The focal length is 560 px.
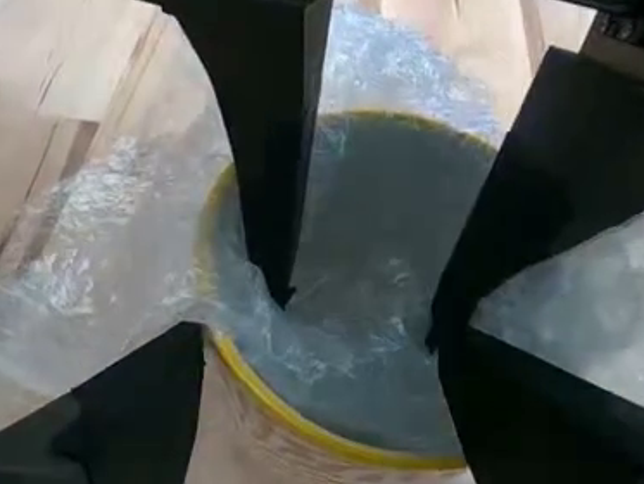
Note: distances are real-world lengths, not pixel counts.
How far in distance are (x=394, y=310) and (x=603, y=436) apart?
72mm

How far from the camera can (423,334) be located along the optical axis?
13.0 cm

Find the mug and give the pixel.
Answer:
(351, 308)

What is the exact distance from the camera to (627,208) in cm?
9.6

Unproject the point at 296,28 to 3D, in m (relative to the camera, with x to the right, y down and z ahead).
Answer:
(-0.004, -0.035, 0.092)

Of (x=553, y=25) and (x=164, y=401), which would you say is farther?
(x=553, y=25)

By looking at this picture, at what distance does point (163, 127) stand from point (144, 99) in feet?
0.070

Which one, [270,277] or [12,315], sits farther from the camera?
[12,315]

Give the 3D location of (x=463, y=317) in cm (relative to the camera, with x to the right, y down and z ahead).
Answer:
(3.0, 1.6, 12.2)

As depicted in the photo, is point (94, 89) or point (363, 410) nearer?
point (363, 410)

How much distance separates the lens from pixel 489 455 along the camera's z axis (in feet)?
0.288

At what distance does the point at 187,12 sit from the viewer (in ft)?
0.297

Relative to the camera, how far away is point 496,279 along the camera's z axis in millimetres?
116

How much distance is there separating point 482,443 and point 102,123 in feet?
0.755

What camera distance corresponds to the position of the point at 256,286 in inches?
4.87

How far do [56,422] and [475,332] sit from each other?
0.227ft

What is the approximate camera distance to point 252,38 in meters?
0.094

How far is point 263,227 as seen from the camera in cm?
12.2
